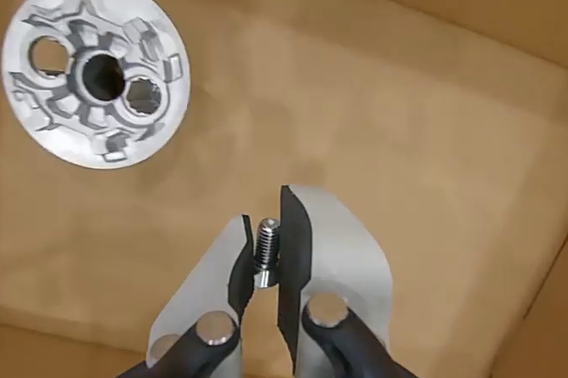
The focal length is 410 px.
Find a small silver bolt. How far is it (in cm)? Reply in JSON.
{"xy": [266, 251], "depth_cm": 12.1}
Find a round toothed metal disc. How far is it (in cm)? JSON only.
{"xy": [96, 71], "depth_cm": 12.5}
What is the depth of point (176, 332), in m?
0.09
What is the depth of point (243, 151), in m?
0.19
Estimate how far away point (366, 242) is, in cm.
9.9
